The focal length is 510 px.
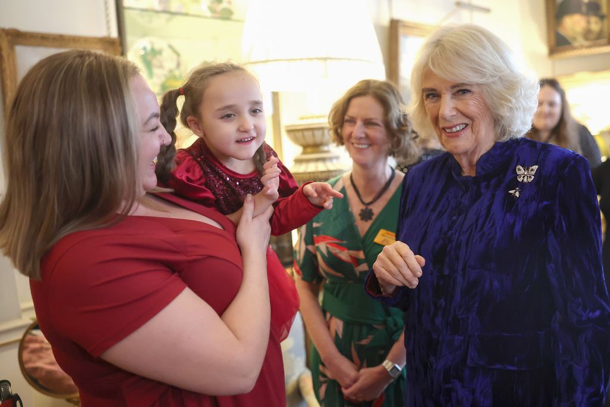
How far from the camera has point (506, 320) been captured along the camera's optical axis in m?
1.30

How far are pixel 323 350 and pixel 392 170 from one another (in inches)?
30.7

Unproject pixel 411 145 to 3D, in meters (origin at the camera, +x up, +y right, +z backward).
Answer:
(0.24, 0.44, -2.12)

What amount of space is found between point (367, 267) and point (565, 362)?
0.77 m

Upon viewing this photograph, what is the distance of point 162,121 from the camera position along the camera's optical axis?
56.1 inches

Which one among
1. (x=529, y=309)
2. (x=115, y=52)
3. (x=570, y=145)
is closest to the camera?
(x=529, y=309)

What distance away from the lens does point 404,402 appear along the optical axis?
1950mm

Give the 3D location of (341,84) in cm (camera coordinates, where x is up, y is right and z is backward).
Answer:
(53, 17, -231)

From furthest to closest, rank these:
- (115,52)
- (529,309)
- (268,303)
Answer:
(115,52) > (529,309) > (268,303)

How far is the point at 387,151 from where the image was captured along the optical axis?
2.08 metres

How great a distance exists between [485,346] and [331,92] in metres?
2.35

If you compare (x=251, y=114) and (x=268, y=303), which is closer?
(x=268, y=303)

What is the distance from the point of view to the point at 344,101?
212 cm

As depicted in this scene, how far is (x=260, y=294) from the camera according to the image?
3.49ft

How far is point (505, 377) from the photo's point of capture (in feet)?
4.31

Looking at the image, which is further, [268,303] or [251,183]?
[251,183]

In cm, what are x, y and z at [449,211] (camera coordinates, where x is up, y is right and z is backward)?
(-2, 41, -144)

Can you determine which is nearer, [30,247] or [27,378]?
[30,247]

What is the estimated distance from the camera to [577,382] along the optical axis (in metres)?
1.25

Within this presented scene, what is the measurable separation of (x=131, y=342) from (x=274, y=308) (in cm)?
44

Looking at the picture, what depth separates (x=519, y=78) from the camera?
144 centimetres

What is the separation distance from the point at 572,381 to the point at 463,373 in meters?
0.26

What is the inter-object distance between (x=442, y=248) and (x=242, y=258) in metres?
0.58
